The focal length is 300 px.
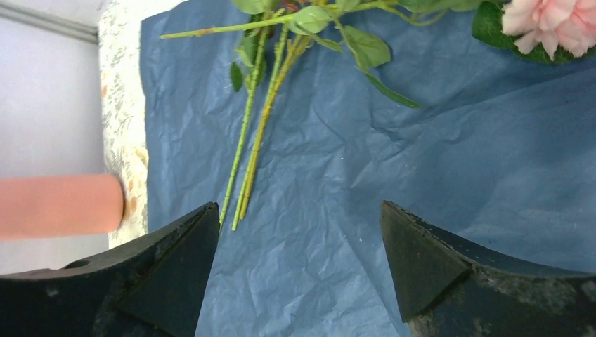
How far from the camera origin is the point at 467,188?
7.79 inches

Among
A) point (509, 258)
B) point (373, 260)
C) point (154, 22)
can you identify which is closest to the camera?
point (509, 258)

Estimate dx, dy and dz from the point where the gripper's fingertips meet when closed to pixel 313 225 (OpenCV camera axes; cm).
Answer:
(1.2, 3.1, 13.3)

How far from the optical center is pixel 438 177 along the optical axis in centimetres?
21.1

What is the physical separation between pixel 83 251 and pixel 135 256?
0.81 m

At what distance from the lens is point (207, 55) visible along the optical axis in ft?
1.30

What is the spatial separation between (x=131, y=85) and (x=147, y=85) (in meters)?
0.15

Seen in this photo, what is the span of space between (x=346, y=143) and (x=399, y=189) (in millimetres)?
60

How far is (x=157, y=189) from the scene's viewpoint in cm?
47.1

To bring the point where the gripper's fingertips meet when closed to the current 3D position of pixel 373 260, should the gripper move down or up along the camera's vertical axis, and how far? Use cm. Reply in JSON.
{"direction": "down", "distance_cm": 5.2}

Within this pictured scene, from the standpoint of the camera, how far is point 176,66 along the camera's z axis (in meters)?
0.45

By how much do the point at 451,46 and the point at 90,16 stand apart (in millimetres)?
879

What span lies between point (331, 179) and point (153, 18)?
1.328 feet

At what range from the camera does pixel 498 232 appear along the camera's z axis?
0.609 feet

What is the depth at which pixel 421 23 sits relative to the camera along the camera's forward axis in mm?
221

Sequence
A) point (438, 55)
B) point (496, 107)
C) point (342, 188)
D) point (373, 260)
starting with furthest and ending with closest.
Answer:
point (342, 188)
point (373, 260)
point (438, 55)
point (496, 107)

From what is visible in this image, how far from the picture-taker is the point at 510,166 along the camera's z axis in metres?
0.18

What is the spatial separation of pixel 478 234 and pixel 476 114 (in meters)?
0.08

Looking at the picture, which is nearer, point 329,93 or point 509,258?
point 509,258

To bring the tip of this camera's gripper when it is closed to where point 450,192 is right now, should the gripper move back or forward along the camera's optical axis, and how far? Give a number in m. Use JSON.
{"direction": "forward", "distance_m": 0.055}

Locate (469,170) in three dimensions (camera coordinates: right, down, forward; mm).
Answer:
(110, -1, 198)

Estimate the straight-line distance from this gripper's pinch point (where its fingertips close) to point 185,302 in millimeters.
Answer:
64

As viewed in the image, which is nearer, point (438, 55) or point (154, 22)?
point (438, 55)

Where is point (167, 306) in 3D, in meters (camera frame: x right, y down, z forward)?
(-0.041, 0.042, 0.094)

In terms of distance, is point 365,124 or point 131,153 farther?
point 131,153

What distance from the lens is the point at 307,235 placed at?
0.29 metres

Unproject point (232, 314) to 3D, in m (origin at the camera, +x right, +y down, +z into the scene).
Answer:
(-0.082, 0.170, 0.362)
